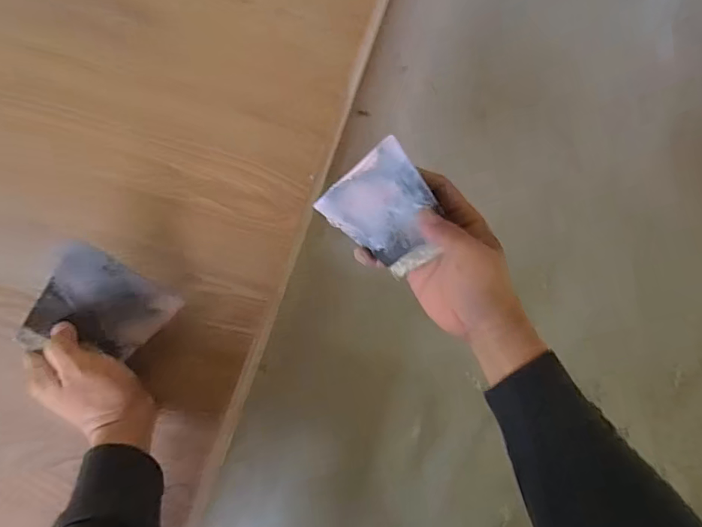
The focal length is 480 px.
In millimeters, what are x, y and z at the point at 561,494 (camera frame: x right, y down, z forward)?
(160, 174, 363)

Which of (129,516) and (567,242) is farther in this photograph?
(567,242)

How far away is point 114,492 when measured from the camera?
1.281 ft

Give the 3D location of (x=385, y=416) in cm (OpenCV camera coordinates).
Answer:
(4.2, 17.6, 57.1)

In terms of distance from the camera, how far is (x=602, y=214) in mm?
592

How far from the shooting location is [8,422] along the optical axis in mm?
542

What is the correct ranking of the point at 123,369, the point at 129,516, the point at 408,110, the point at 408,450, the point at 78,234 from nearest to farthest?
the point at 129,516 → the point at 123,369 → the point at 78,234 → the point at 408,450 → the point at 408,110

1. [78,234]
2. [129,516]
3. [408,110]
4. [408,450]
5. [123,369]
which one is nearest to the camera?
[129,516]

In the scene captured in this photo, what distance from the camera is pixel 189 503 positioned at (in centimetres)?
47.8

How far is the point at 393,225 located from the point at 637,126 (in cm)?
41.7

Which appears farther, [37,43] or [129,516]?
[37,43]

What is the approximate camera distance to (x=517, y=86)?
24.66 inches

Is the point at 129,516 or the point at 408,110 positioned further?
the point at 408,110

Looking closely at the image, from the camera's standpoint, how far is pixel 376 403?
571mm

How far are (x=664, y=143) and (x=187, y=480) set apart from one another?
665 millimetres

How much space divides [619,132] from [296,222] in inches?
17.05

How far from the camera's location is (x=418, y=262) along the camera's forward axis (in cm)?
41.2

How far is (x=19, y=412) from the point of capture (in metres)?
0.55

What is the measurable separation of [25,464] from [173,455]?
0.19 metres

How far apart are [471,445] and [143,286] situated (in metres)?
0.40

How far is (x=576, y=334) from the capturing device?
573mm

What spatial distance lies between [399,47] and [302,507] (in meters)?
0.58

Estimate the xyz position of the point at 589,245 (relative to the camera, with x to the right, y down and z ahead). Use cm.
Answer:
(30.3, -2.3, 59.3)
